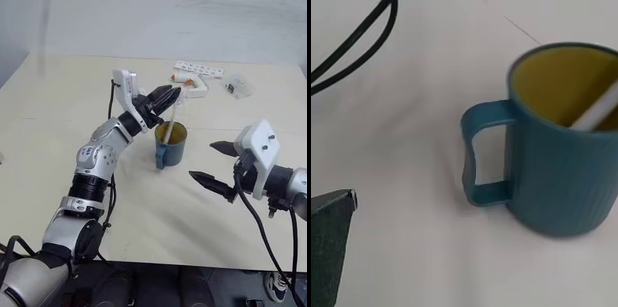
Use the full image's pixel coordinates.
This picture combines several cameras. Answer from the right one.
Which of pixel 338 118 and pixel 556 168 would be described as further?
pixel 338 118

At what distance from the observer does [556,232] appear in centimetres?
25.2

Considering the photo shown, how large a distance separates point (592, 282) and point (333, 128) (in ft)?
0.71

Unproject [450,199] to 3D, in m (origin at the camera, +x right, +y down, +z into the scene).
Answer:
(-0.009, 0.031, 0.277)

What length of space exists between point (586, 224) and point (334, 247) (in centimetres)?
18.7

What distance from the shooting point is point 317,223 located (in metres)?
0.08

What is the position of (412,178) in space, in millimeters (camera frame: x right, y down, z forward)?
(-36, 17, 290)

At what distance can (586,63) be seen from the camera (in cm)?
23.5

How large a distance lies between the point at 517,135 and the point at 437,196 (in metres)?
0.09

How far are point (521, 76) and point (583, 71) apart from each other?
39 millimetres

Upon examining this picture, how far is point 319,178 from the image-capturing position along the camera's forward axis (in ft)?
0.95

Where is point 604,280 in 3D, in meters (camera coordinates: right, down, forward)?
(0.082, 0.074, 0.236)

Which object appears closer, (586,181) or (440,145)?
(586,181)

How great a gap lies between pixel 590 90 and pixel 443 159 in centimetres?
11.5

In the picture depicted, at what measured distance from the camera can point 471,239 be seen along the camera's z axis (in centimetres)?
25.7

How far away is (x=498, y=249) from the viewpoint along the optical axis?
25.1 centimetres

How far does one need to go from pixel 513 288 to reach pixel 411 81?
0.20m

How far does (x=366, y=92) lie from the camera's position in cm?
34.9

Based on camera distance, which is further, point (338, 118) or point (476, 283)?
point (338, 118)

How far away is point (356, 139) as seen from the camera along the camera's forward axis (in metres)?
0.32

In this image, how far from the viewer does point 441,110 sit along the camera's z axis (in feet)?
1.11
